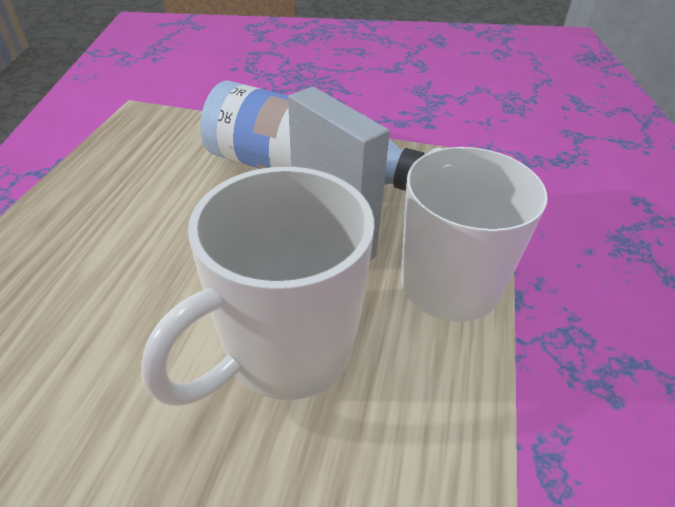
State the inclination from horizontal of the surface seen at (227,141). ~85°.
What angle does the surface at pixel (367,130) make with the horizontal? ~0°.
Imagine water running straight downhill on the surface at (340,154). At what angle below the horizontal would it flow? ~90°.
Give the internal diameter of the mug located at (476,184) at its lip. ~2.9 in.
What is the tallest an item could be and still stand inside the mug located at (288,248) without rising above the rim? ~3.5 in.
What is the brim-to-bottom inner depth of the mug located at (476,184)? ~3.0 in.
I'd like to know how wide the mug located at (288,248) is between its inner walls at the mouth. ~3.0 in.
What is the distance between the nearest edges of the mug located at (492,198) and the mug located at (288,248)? ~1.3 in.
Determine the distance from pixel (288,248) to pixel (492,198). ~5.2 in.
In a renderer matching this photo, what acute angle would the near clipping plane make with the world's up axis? ~44°.
